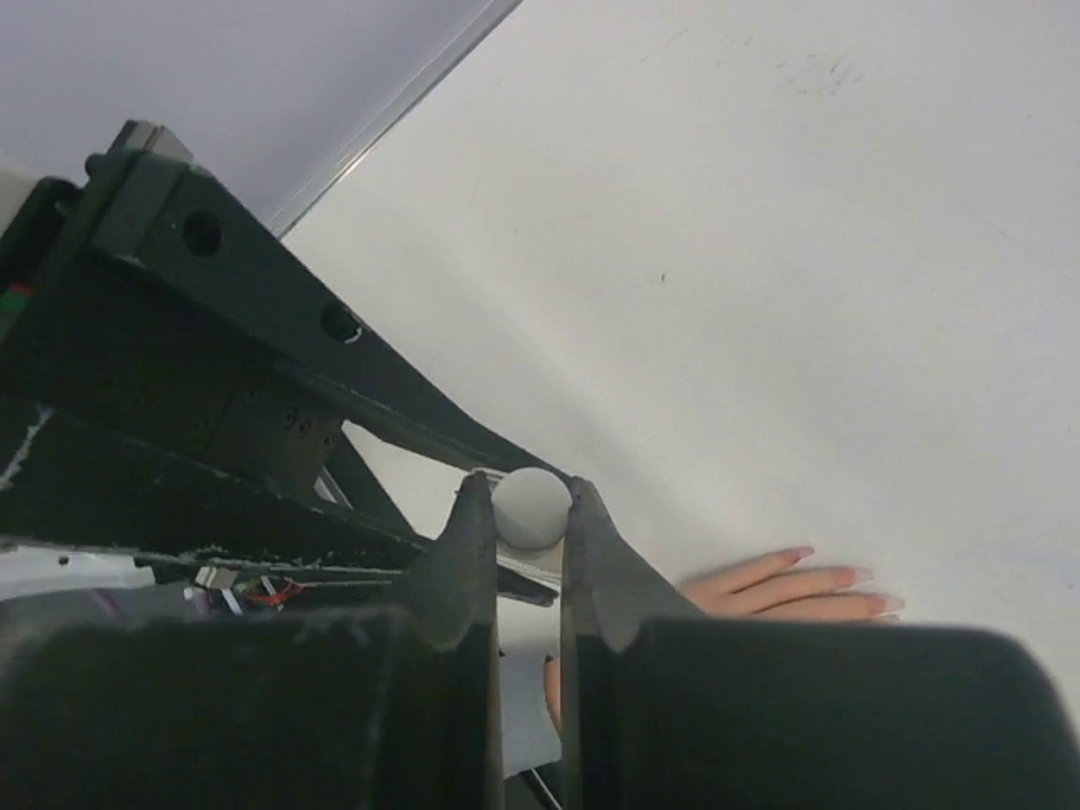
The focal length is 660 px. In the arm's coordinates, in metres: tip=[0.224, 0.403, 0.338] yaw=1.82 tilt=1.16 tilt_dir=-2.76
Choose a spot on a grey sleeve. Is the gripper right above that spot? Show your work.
Grey sleeve: at (530, 741)
Spot straight below the gripper: (674, 554)
Gap right in the image ≈ -0.087 m
Gap up in the image ≈ -0.113 m
Image right, in the arm's axes = (cos(yaw), sin(yaw)) = (cos(1.82), sin(1.82)) = (-0.247, 0.969)
Image up, in the arm's axes = (-sin(yaw), cos(yaw)) = (-0.969, -0.247)
Move = gap right × image right + gap up × image up = -0.087 × (-0.247, 0.969) + (-0.113) × (-0.969, -0.247) = (0.131, -0.056) m
Goal = tip + move = (0.224, 0.403) + (0.131, -0.056) = (0.355, 0.347) m
Length of the move = √(0.131² + (-0.056)²) = 0.142 m
Lined up (within 0.02 m)? 0.142 ≥ 0.02, so no
